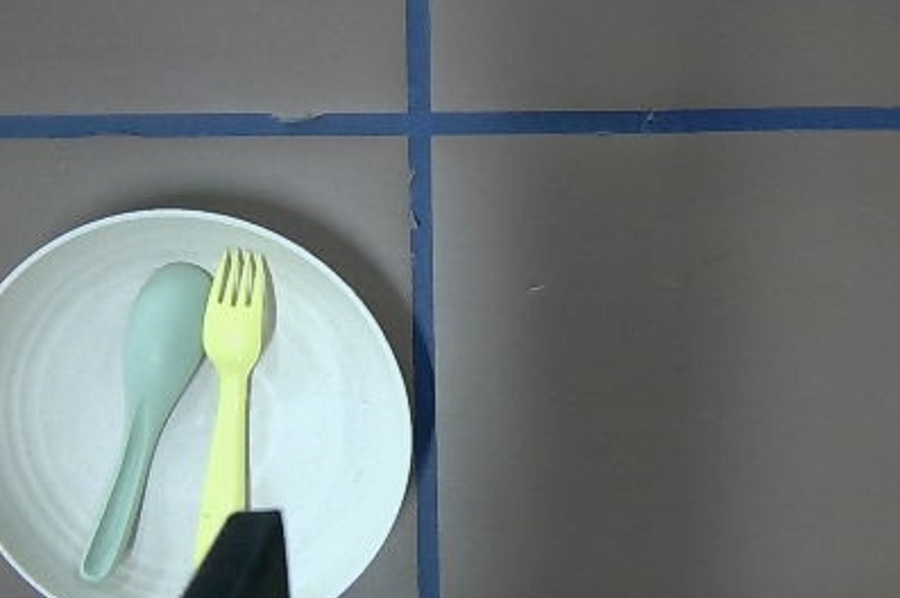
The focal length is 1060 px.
* **gap fingertips the fork at pixel 239,322:** 33.2 cm
* **the off-white plate at pixel 37,383 depth along approach from fingertips:** 30.3 cm
* **the off-white plate at pixel 37,383 side relative to gripper (left/right):** Left
